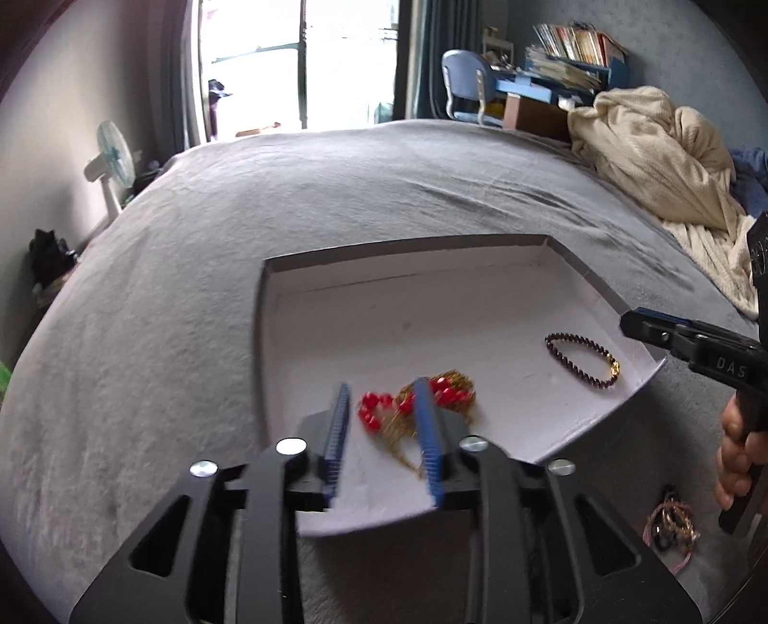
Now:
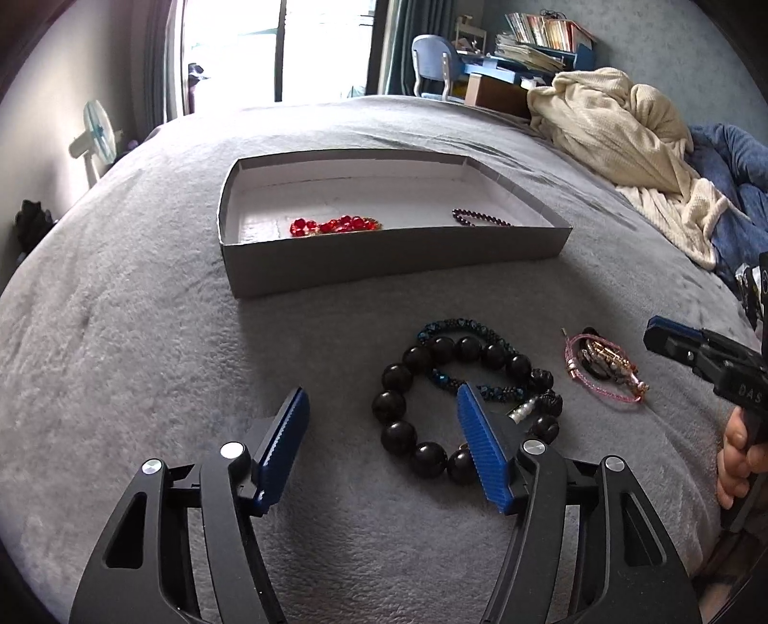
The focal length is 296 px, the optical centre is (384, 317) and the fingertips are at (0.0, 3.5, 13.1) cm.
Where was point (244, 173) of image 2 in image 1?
[277, 277]
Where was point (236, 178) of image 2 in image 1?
[267, 288]
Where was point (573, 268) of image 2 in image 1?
[658, 397]
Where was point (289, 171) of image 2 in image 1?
[335, 272]
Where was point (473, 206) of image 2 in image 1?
[561, 317]
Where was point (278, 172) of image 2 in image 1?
[320, 273]
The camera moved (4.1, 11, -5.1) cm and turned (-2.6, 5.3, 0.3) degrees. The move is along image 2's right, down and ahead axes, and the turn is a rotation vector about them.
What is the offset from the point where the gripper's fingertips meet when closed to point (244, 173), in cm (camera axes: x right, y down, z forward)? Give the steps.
In image 1: (277, 277)
Lens distortion: too large to triangulate
Estimated depth ≈ 25.6 cm
Right of the camera ≈ -14.5 cm
Down from the camera ≈ -14.9 cm
Offset = (right, down, depth) − fingertips = (-14.5, -14.9, 25.6) − (0.0, 3.5, 13.1) = (-14.5, -18.4, 12.5) cm
Between the fingers? no
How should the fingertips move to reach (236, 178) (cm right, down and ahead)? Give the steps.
In image 1: (267, 288)
Lens distortion: too large to triangulate
Estimated depth ≈ 23.9 cm
Right of the camera ≈ -14.4 cm
Down from the camera ≈ -13.5 cm
Offset = (right, down, depth) − fingertips = (-14.4, -13.5, 23.9) − (0.0, 3.5, 13.1) = (-14.4, -17.0, 10.8) cm
Between the fingers? no
